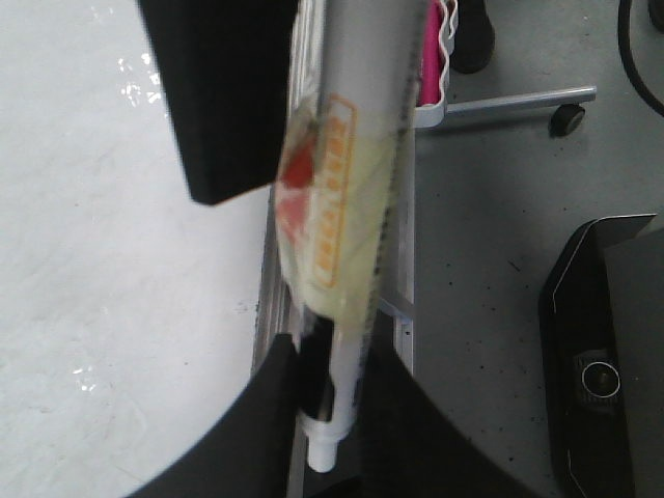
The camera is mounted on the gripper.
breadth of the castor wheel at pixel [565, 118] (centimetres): 5
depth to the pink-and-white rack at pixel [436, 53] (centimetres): 38
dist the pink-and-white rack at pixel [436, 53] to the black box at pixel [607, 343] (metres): 0.57
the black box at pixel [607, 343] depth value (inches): 30
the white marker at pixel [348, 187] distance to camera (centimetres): 8
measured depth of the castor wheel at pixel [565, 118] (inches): 41
